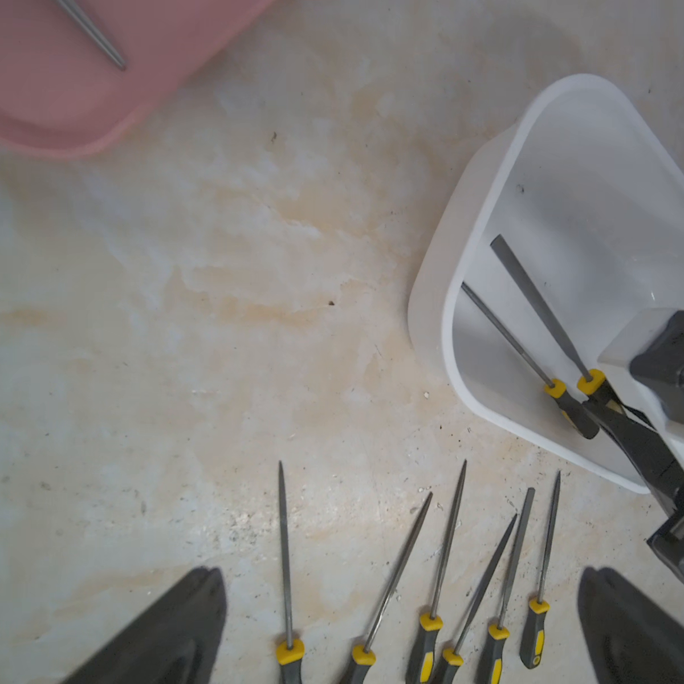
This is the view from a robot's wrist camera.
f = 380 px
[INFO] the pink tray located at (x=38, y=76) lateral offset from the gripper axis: left by 133 mm
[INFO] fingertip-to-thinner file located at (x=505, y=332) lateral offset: right by 81 mm
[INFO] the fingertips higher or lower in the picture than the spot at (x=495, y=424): lower
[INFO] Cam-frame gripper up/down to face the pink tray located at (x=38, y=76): up
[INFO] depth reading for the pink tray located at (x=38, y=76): 146 mm
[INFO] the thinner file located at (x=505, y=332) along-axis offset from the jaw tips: 176 mm
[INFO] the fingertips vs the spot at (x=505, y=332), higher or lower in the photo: lower
